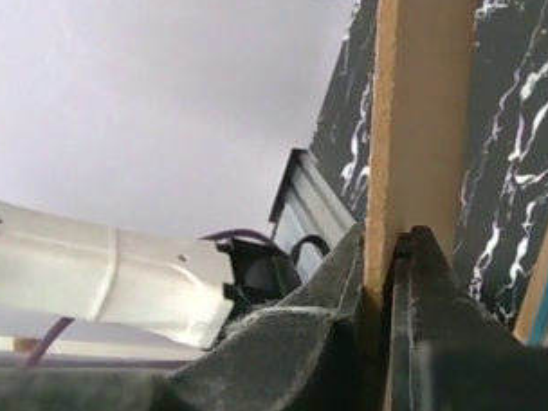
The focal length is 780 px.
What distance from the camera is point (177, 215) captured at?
35.50 inches

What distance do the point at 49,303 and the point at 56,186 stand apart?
0.33 m

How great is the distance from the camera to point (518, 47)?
1.726 ft

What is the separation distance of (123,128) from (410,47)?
0.76 m

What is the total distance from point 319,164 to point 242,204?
0.391ft

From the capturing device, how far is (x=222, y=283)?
58.1 cm

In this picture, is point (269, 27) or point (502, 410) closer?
point (502, 410)

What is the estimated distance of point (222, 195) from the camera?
904 mm

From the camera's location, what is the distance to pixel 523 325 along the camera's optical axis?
451mm

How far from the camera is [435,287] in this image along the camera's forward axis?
106 mm

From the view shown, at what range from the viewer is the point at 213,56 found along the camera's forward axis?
832mm

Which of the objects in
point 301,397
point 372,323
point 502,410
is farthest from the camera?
point 372,323

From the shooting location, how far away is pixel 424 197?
12.5 centimetres

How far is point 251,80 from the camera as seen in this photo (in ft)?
2.79

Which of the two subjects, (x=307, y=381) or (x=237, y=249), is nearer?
(x=307, y=381)

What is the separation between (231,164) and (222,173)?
0.01 meters

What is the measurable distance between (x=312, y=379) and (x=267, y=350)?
0.01 metres

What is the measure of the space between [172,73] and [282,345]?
2.507 feet

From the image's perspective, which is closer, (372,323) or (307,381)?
(307,381)

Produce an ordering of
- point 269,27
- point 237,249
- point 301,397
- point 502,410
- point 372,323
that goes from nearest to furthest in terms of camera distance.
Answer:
point 502,410 → point 301,397 → point 372,323 → point 237,249 → point 269,27

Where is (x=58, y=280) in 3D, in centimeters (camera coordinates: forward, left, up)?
(53.5, 13.3, -4.6)

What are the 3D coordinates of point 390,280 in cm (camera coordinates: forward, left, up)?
(11.8, -1.8, -1.1)

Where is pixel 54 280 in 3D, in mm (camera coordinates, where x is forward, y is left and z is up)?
(535, 135, -46)
